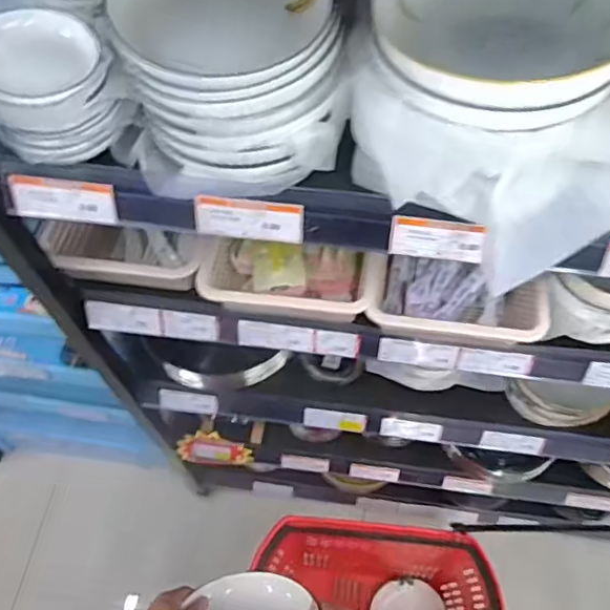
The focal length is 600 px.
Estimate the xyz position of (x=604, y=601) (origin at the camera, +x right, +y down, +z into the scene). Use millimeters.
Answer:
(675, 668, 1323)

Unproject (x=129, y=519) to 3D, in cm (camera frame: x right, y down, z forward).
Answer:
(-48.6, 59.6, 168.4)

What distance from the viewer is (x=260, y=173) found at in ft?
1.73

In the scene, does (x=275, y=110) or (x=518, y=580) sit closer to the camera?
(x=275, y=110)

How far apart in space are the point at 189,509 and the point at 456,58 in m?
1.53

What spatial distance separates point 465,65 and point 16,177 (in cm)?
40.0

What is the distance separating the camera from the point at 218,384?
1.01 metres

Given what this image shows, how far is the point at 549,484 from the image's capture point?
3.818 feet

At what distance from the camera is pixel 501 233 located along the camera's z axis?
1.434 feet

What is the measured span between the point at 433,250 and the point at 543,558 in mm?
1215

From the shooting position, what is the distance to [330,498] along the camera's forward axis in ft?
4.58

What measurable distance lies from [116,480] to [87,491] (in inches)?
3.02

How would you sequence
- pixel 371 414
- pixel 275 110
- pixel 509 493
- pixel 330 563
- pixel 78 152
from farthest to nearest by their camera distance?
1. pixel 330 563
2. pixel 509 493
3. pixel 371 414
4. pixel 78 152
5. pixel 275 110

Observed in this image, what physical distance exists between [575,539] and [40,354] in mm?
1242

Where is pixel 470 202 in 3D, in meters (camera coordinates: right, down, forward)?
(0.129, -0.080, 0.468)

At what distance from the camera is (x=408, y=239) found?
53.6 centimetres

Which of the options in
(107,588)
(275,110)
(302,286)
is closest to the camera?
(275,110)

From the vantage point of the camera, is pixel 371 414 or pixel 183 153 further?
pixel 371 414

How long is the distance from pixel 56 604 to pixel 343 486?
2.808 ft

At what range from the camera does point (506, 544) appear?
4.942 ft

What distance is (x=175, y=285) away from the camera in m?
0.73

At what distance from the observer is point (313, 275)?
2.412 ft

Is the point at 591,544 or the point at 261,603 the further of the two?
the point at 591,544
